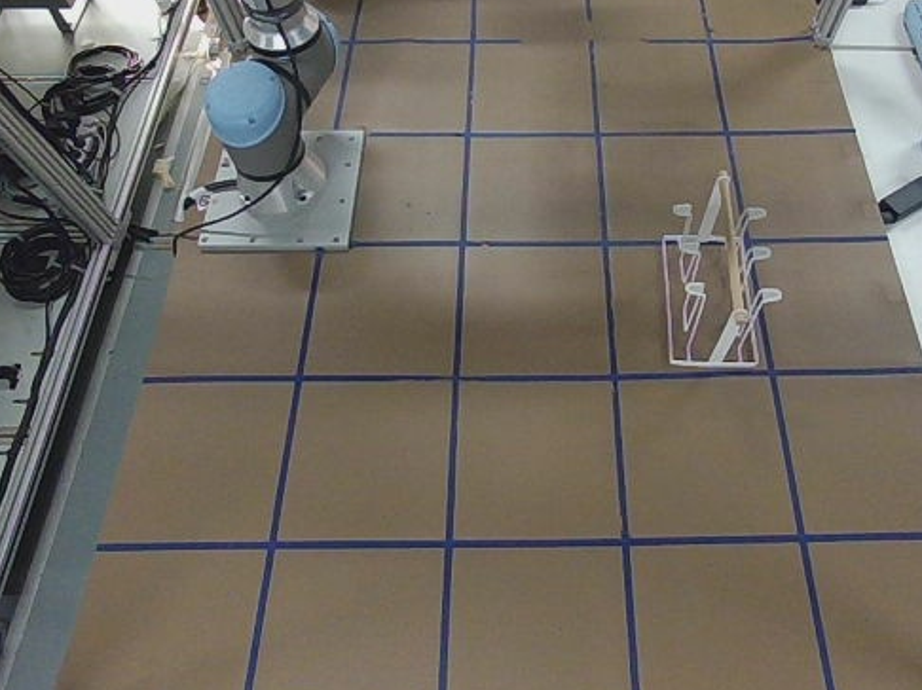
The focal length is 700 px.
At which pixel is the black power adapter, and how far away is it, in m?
(896, 203), 1.286 m
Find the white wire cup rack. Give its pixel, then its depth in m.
(712, 302), 1.118 m
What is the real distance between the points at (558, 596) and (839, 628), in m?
0.358
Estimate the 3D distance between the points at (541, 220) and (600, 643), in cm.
65.2
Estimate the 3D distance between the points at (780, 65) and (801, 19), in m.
0.139
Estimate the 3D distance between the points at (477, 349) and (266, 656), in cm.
48.8
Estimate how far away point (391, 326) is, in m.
1.108
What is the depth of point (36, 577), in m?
1.683
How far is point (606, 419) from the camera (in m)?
1.028
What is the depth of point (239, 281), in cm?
114.9
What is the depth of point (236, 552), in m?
0.945
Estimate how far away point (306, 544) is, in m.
0.950
